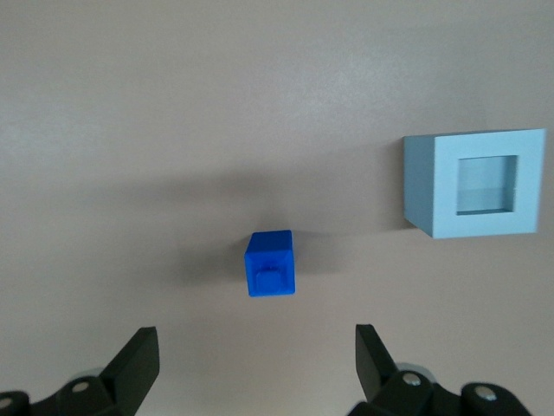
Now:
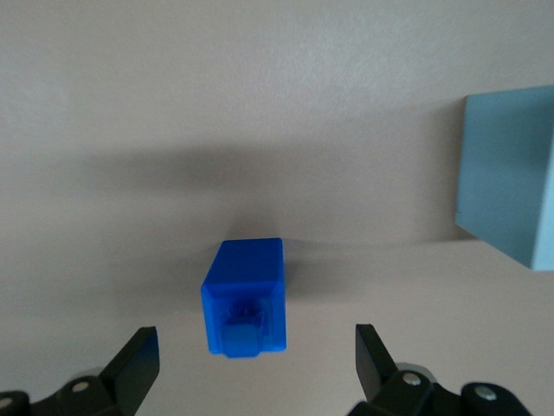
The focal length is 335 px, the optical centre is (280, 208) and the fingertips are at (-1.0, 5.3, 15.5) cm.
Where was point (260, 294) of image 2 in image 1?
[279, 259]
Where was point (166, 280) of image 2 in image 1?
[216, 259]
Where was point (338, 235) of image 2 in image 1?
[329, 227]
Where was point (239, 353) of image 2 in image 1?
[268, 291]
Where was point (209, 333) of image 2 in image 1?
[250, 282]
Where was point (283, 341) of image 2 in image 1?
[293, 287]
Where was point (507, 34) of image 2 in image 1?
[425, 99]
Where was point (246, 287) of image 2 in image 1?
[271, 254]
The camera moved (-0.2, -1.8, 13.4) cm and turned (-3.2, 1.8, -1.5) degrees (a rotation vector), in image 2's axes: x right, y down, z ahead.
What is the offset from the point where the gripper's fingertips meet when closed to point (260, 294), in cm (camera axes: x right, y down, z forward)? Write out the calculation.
In image 1: (279, 259)
Lens distortion: small
Corrected for the turn = (279, 259) rotated by (3.2, -1.8, 1.5) degrees = (267, 240)
Shift in y = 240 - 294 = -54 px
Pixels from centre = 240 - 208 = 32 px
Depth = (focal length * move down - pixels from centre * move ahead) / shift = (335 * (-1.8) - 32 * 13.4) / (-54) = (-603 - 428.8) / (-54) = -1031.8 / (-54) = 19.1 cm
Right of the camera = (x - centre x) * depth / focal length = (260 - 280) * 19.1 / 335 = -1.1 cm
Down from the camera = (y - centre y) * depth / focal length = (294 - 208) * 19.1 / 335 = 4.9 cm
Offset = (right, down, depth) - fingertips = (-1.1, 4.9, 19.1) - (-1.0, 5.3, 15.5) = (-0.1, -0.4, 3.6) cm
Between the fingers? no
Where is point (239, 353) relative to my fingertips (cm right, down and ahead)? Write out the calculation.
In image 1: (268, 291)
Lens distortion: small
Corrected for the turn = (268, 291) rotated by (3.2, -1.8, 1.5) degrees = (256, 271)
Shift in y = 271 - 353 = -82 px
Pixels from centre = 271 - 208 = 63 px
Depth = (focal length * move down - pixels from centre * move ahead) / shift = (335 * (-1.8) - 63 * 13.4) / (-82) = (-603 - 844.2) / (-82) = -1447.2 / (-82) = 17.6 cm
Right of the camera = (x - centre x) * depth / focal length = (239 - 280) * 17.6 / 335 = -2.2 cm
Down from the camera = (y - centre y) * depth / focal length = (353 - 208) * 17.6 / 335 = 7.6 cm
Offset = (right, down, depth) - fingertips = (-2.2, 7.6, 17.6) - (-1.0, 5.3, 15.5) = (-1.2, 2.3, 2.1) cm
Between the fingers? no
